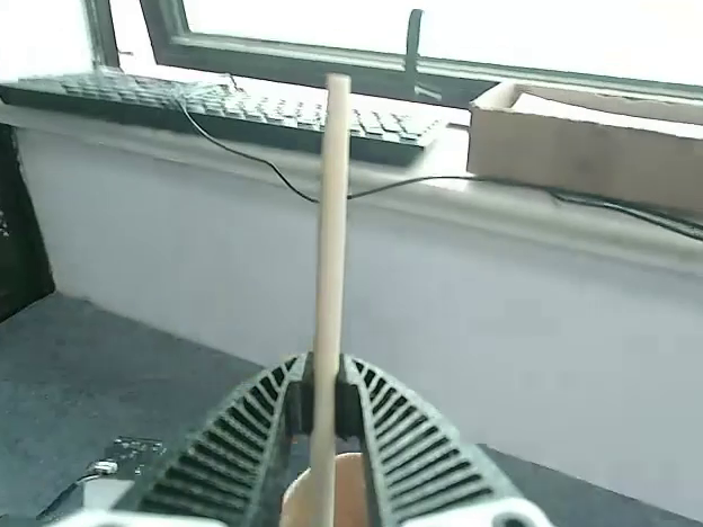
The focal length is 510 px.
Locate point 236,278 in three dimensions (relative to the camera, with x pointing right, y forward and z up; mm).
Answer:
(-133, 587, -17)

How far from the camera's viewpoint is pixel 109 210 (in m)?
0.64

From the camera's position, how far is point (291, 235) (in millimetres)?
523

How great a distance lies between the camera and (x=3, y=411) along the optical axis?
0.56 metres

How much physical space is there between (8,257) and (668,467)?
812 mm

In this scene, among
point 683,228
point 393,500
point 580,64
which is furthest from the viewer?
point 580,64

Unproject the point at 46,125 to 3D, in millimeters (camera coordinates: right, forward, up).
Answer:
(-349, 593, 158)

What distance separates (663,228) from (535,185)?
0.297ft

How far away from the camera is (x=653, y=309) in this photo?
0.39 metres

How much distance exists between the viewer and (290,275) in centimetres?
54.7

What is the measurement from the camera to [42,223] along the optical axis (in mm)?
712

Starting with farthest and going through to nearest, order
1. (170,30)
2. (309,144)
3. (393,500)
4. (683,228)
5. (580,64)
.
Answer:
(170,30) > (580,64) > (309,144) > (683,228) > (393,500)

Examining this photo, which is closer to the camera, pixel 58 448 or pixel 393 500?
pixel 393 500

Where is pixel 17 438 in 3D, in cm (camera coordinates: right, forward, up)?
(-34.2, 52.8, -17.9)

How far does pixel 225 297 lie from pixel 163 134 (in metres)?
0.20

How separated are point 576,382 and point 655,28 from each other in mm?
403

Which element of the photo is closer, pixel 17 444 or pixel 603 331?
pixel 603 331

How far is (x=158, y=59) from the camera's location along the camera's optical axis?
82.7cm

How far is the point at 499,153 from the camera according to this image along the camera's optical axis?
0.39 meters

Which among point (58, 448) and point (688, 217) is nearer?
point (688, 217)

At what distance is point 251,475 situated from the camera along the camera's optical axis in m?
0.09

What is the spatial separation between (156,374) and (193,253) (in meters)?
0.15

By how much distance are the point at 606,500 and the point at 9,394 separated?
639mm
